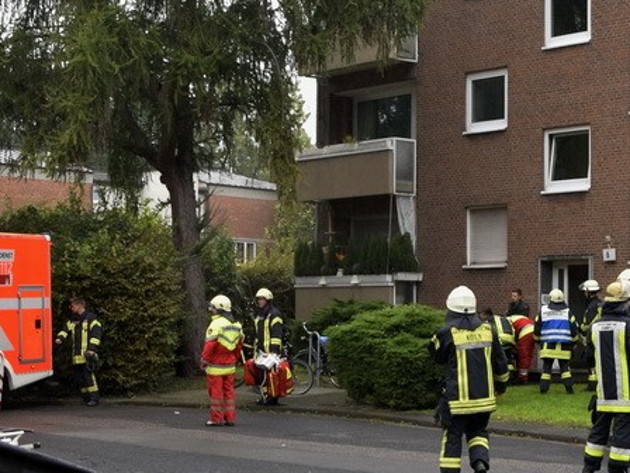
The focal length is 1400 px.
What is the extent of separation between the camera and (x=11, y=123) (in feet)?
83.7

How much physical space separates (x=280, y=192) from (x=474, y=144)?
17.8ft

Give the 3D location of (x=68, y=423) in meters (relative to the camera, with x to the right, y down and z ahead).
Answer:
(-3.33, 2.51, 18.75)

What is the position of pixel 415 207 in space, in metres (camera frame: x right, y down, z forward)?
(2.23, -0.64, 31.08)

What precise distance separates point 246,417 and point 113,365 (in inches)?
171

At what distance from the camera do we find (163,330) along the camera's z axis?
24.4 metres

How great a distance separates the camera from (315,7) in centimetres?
2545

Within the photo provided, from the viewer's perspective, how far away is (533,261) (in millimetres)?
28581

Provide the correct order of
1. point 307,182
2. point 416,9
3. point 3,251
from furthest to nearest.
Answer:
point 307,182
point 416,9
point 3,251

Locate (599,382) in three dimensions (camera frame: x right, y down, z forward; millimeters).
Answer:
(2563, 1311, 12662)

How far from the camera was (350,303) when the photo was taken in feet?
87.0

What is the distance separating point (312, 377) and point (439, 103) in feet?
27.5

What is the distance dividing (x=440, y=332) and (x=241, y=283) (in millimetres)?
19376

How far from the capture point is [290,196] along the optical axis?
2657 cm

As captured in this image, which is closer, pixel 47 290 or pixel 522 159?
pixel 47 290

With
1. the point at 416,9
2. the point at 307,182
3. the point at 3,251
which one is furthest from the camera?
the point at 307,182

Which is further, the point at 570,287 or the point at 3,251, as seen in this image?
the point at 570,287

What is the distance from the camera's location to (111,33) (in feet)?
78.7

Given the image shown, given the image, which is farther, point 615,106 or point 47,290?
point 615,106

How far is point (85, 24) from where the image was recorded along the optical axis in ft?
77.2

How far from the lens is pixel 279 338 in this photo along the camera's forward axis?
21.4 m

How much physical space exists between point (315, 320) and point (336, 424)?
8.21m

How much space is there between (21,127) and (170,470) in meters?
13.3
